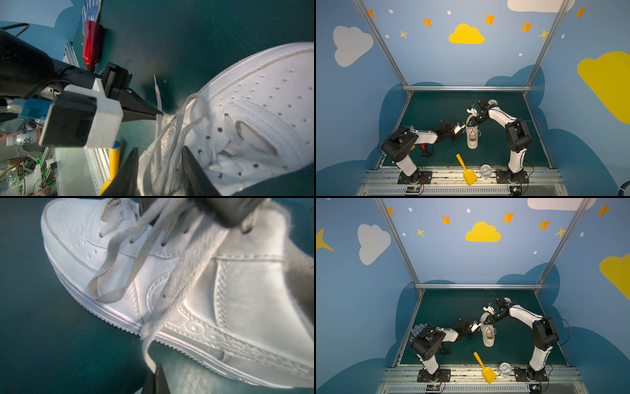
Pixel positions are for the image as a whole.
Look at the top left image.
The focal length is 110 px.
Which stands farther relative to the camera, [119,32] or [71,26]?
[71,26]

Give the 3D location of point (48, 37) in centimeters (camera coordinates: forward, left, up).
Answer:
(51.1, 51.0, 22.6)

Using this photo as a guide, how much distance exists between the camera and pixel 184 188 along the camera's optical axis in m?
0.062

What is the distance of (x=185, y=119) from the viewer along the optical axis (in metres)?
0.124

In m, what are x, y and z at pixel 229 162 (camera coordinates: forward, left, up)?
(0.087, -0.056, -0.055)

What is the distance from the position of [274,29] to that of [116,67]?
0.193 m

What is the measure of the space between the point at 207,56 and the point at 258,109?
0.100 m

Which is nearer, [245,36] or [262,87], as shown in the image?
[262,87]

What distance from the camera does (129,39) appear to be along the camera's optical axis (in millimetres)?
274

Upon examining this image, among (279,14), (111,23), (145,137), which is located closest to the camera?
(279,14)

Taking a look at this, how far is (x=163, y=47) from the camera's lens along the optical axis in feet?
0.704

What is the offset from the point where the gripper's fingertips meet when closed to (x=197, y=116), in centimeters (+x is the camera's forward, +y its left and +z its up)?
(2.4, -4.3, 2.3)

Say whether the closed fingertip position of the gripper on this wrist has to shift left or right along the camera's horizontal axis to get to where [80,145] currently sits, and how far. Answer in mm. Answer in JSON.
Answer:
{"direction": "left", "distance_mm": 53}

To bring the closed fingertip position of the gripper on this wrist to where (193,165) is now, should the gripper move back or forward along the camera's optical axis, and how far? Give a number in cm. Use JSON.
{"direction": "back", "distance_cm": 2.8}

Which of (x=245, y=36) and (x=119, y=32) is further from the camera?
(x=119, y=32)

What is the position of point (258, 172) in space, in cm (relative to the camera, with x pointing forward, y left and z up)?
(8.0, -7.2, -5.7)

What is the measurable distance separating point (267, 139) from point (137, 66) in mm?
233

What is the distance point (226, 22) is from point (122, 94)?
172 mm

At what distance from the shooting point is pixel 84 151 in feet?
1.335

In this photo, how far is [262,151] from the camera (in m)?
0.083

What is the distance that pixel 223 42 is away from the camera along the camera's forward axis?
0.507 feet

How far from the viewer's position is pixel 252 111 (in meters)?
0.090

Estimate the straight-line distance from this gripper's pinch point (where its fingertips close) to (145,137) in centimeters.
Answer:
15.0

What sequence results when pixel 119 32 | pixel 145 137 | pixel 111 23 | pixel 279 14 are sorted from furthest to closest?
1. pixel 111 23
2. pixel 119 32
3. pixel 145 137
4. pixel 279 14

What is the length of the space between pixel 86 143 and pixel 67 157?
2.078 feet

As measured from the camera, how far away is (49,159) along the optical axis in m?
0.667

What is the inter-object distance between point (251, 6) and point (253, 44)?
45 mm
